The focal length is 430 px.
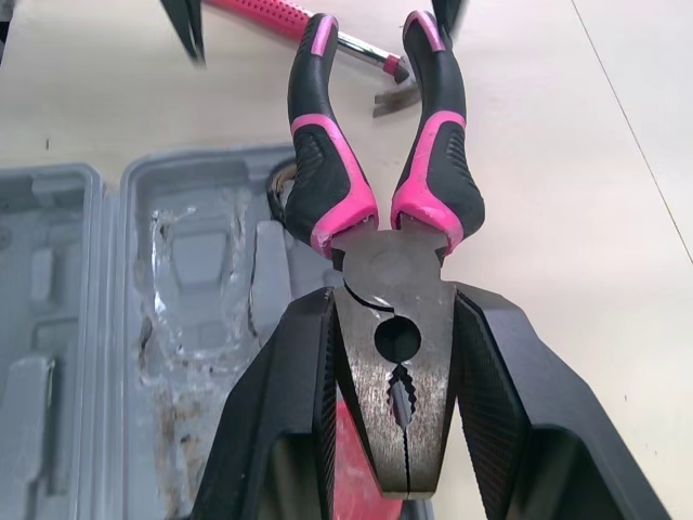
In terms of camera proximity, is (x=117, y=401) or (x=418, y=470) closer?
(x=418, y=470)

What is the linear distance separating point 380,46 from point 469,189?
0.23m

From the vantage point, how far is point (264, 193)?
23.0cm

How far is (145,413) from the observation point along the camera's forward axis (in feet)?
0.59

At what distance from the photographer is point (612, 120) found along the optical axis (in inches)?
11.17

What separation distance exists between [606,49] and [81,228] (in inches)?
14.50

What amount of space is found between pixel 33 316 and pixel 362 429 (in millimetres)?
187

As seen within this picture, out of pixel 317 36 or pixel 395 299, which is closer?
pixel 395 299

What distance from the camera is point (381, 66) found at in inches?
10.89

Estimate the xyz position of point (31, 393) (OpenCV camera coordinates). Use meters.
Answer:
(-0.131, 0.055, 0.176)

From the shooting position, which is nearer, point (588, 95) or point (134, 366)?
point (134, 366)

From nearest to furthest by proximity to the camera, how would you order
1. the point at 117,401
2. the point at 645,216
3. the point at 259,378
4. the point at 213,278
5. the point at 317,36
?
the point at 259,378
the point at 317,36
the point at 117,401
the point at 213,278
the point at 645,216

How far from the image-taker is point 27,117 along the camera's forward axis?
247mm

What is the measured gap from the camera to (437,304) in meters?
0.08

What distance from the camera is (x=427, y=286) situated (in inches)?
3.42

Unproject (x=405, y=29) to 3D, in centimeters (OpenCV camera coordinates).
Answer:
(2.1, -8.0, 14.7)

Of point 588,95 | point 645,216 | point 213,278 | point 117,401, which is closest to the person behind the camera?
point 117,401

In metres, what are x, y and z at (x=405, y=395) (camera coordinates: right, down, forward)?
(0.011, 0.024, 0.076)

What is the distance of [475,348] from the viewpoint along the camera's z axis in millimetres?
74

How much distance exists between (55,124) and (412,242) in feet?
0.82

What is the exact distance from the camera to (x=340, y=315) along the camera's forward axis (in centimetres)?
8.5

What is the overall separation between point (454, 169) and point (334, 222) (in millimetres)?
34
